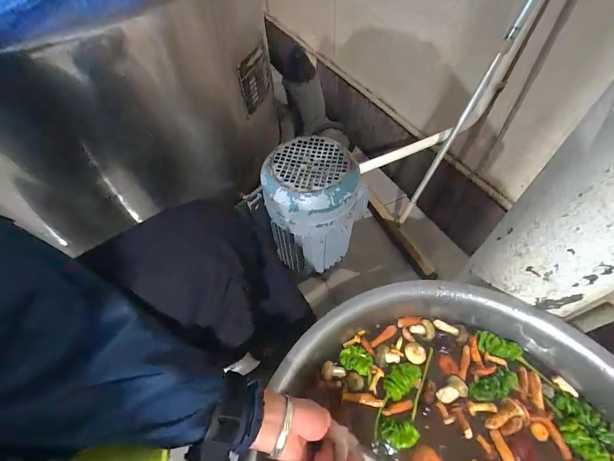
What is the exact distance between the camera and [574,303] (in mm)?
395

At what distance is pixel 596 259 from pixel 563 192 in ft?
0.29

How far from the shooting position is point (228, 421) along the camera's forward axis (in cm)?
27.2

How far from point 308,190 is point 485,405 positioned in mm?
403

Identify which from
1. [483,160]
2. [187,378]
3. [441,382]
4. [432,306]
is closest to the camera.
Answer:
[187,378]

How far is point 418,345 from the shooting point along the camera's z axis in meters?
0.45

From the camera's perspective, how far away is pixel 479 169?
0.92 meters

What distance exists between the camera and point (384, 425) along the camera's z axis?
1.268 ft

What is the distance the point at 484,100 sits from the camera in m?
0.79

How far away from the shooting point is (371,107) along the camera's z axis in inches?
49.47

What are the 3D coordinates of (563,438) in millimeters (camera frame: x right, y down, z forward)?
(344, 279, 375)

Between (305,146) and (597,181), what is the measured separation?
0.37 meters

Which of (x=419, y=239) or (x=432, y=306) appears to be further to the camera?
(x=419, y=239)

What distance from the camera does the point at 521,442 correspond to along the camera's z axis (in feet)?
1.23

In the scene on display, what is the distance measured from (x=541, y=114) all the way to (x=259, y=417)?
37.17 inches

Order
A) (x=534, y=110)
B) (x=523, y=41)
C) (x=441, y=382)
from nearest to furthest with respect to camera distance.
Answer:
(x=441, y=382)
(x=523, y=41)
(x=534, y=110)

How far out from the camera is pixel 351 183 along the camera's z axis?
1.429ft

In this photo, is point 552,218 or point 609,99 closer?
point 609,99

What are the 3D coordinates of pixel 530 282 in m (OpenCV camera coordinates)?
(0.322, 0.074, 0.402)

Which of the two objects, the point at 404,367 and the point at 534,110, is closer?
the point at 404,367

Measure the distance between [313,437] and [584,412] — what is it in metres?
0.38

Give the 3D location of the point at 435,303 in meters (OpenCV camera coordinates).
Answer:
(0.219, 0.124, 0.477)
